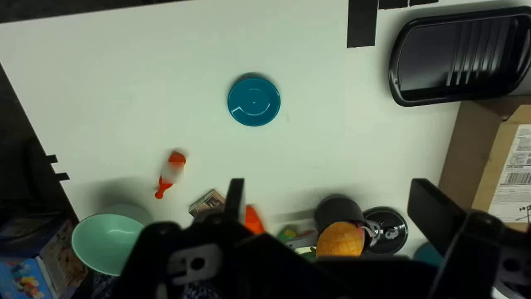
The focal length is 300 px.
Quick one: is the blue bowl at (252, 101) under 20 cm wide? Yep
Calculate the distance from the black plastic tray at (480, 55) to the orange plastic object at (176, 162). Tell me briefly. Roughly 59.9 cm.
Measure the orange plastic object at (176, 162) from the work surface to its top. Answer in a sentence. It's 2.0 cm tall.
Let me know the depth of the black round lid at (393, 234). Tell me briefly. Approximately 73.3 cm.
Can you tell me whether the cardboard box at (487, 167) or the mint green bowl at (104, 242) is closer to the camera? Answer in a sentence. It's the cardboard box.
